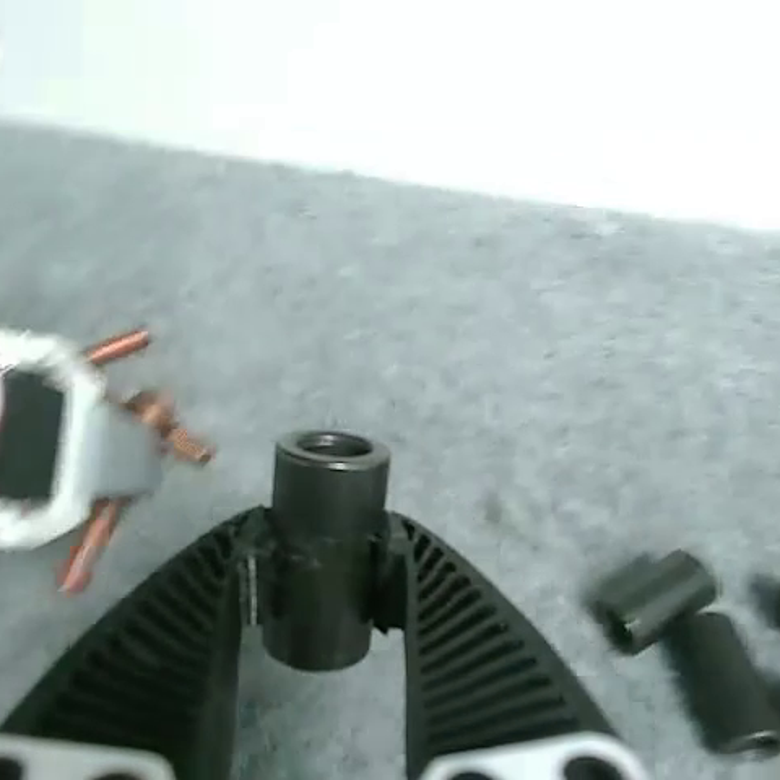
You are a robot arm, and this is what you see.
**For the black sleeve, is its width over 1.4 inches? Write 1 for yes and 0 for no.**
0

